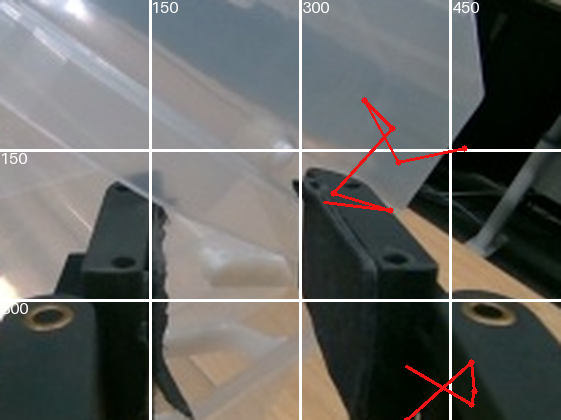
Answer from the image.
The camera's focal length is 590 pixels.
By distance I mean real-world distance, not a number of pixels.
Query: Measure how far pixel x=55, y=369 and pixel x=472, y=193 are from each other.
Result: 207.4 cm
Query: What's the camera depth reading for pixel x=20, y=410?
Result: 5.4 cm
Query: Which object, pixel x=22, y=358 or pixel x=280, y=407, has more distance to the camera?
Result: pixel x=280, y=407
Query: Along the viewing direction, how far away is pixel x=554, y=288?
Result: 174.9 cm
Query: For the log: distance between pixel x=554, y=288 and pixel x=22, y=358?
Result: 186.1 cm
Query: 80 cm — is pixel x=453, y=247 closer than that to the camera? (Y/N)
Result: Y
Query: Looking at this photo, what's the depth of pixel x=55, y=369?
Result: 5.9 cm
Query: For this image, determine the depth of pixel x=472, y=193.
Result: 203.3 cm
